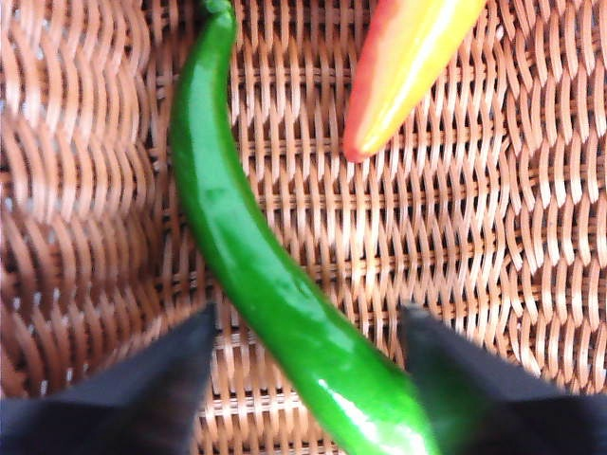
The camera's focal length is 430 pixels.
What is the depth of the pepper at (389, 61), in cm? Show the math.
Actual size ≈ 2.7 cm
Endpoints: (363, 44), (429, 88)
Apparent size = √((429 − 363)² + (88 − 44)²) = 79 px
Distance = focal length × actual size / apparent size = 430 × 2.7 / 79 = 14.7 cm
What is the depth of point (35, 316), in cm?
10.6
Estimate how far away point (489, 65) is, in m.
0.174
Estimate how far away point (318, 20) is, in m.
0.165
